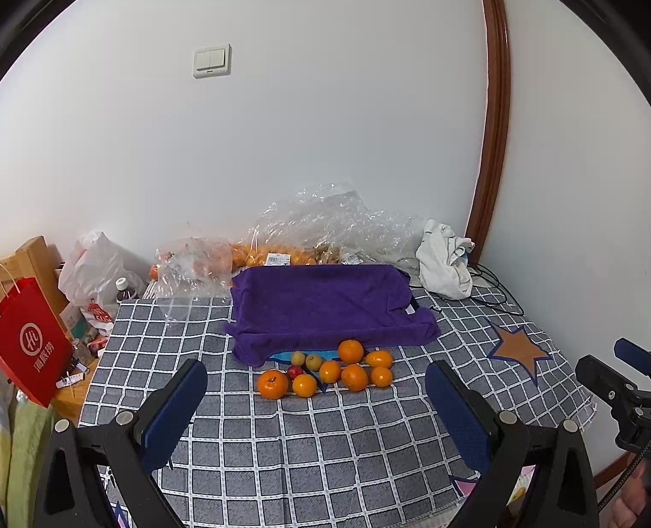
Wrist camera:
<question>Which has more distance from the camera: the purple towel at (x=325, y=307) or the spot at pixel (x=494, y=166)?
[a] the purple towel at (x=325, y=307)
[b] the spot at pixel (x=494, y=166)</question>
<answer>b</answer>
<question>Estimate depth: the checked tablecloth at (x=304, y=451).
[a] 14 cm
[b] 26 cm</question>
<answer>b</answer>
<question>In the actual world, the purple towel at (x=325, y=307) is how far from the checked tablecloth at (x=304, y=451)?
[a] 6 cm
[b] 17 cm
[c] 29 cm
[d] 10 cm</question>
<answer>c</answer>
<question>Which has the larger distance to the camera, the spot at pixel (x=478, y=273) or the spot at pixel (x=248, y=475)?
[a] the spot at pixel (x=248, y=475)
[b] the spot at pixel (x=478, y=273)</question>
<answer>b</answer>
